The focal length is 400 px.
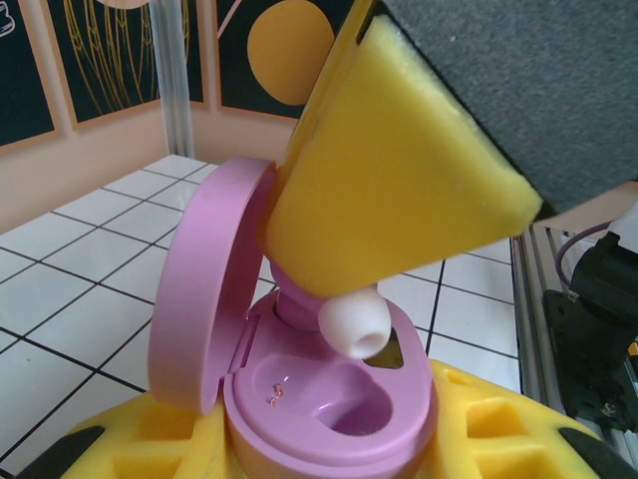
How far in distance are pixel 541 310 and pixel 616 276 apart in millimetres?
153

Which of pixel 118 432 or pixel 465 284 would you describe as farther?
pixel 465 284

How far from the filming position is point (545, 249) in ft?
2.115

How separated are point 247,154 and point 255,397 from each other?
831 millimetres

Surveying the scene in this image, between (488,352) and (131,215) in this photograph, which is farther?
(131,215)

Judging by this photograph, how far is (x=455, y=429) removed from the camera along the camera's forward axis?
0.197 ft

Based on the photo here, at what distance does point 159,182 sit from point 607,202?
79.0 centimetres

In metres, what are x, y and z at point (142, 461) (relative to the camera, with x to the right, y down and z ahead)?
(-0.025, 0.031, 0.055)

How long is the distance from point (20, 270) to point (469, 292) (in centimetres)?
58.4

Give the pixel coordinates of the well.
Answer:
(353,405)

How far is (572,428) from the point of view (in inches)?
2.41

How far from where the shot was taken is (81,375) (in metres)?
0.377

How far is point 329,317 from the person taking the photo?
0.224 ft

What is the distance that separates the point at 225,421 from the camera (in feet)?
0.202

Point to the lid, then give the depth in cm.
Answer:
(204, 300), 5.2 cm

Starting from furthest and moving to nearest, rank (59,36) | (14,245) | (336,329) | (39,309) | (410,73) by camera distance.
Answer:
(59,36)
(14,245)
(39,309)
(336,329)
(410,73)

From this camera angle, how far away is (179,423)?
6.5 cm

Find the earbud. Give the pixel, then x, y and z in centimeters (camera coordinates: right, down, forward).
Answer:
(353,325), at (0.6, 1.4, 6.6)

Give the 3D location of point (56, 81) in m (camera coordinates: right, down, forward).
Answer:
(-0.398, -0.244, 0.595)

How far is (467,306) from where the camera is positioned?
50.8 centimetres
